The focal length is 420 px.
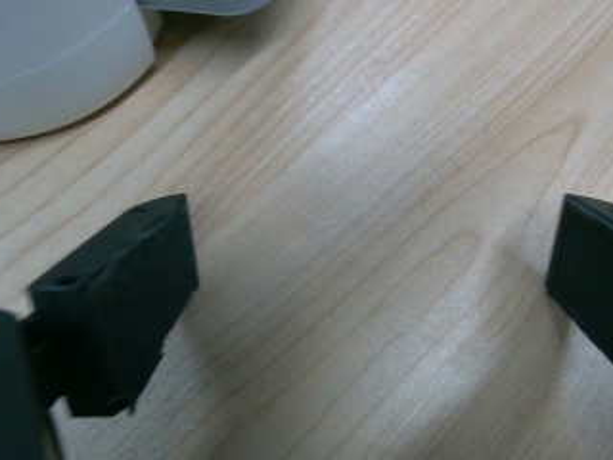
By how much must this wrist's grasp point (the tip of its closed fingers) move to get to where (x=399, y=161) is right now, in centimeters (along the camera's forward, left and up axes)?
(0.3, -0.5, 2.1)

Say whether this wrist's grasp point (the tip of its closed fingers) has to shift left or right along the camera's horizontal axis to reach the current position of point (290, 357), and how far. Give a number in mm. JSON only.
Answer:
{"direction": "left", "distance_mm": 24}

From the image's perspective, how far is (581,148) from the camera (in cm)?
11.1

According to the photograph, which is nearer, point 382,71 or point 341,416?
point 341,416

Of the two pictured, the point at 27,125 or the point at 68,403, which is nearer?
the point at 68,403

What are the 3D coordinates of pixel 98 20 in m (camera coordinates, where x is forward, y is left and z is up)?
(0.105, 0.050, 0.051)

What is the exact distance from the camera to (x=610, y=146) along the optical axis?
11.0cm

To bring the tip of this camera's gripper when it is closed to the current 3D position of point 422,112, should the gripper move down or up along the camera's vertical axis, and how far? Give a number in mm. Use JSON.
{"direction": "up", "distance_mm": 37}

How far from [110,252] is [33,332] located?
0.051 feet

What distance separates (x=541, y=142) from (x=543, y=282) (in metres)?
0.042

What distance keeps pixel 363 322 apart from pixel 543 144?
73mm

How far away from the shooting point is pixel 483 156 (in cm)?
11.2

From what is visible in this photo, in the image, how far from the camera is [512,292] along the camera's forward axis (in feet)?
0.318

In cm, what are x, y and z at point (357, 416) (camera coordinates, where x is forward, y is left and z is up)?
(8.9, -1.1, -4.1)

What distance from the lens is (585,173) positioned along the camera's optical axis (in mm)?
108

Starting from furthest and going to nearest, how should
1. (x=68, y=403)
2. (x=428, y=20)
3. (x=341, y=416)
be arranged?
1. (x=428, y=20)
2. (x=341, y=416)
3. (x=68, y=403)

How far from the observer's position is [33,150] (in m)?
0.123

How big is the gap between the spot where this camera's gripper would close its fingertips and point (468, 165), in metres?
0.032

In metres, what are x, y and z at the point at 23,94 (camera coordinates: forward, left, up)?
(0.109, 0.069, 0.033)

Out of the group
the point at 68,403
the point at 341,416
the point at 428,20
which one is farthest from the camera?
the point at 428,20

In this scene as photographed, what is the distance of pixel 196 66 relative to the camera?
131mm

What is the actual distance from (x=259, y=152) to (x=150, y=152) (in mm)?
30

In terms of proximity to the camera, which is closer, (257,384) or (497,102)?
(257,384)

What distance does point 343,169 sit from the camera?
0.114 metres

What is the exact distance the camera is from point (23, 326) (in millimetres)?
65

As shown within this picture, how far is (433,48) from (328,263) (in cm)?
7.8

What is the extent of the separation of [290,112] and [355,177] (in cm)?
2.9
